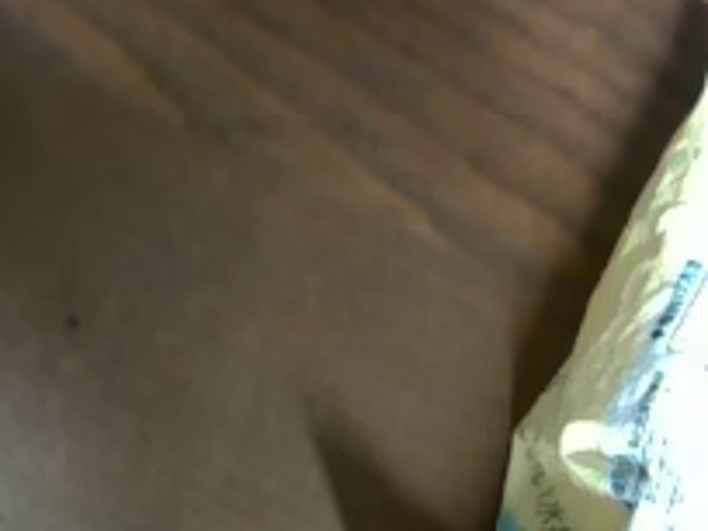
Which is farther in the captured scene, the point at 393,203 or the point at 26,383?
the point at 393,203

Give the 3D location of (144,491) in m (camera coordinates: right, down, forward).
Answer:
(-0.050, 0.053, 0.260)

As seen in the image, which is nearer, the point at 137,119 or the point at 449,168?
the point at 137,119

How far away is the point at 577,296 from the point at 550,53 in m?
0.063

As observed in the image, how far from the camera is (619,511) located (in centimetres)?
23.4

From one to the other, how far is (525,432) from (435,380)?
2.8 centimetres

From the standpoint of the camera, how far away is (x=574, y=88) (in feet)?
1.009

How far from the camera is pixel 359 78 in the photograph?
288mm

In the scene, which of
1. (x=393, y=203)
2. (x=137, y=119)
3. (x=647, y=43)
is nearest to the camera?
(x=137, y=119)

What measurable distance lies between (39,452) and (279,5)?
124mm

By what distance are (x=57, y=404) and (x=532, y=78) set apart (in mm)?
148

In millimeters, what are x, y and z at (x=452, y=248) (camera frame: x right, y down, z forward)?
(24, -4, 292)

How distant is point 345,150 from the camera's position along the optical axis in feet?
0.934

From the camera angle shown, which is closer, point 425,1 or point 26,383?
point 26,383

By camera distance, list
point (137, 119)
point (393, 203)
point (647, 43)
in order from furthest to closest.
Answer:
point (647, 43), point (393, 203), point (137, 119)

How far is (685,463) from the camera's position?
0.812 ft

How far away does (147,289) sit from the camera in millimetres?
265

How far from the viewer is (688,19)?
32.1cm

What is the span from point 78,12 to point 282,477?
122 millimetres

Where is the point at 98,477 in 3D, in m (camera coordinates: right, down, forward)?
(-0.060, 0.049, 0.257)

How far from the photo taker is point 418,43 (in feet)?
0.964

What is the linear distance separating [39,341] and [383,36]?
0.115 meters

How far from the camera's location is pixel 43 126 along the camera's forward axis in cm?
25.9
